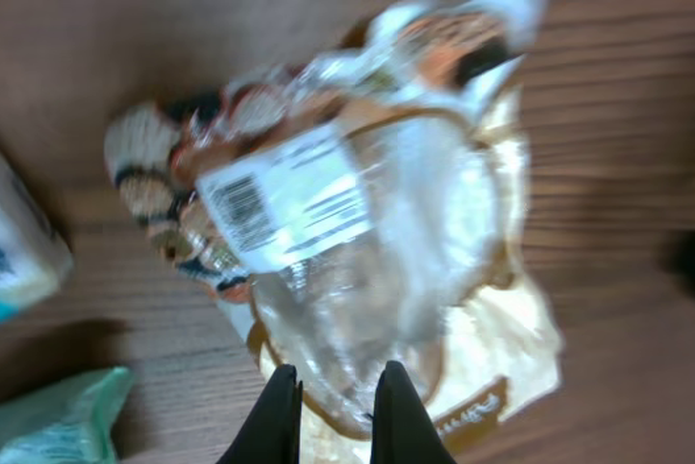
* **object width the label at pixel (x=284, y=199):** 5.2 centimetres
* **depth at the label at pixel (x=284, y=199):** 15.0 centimetres
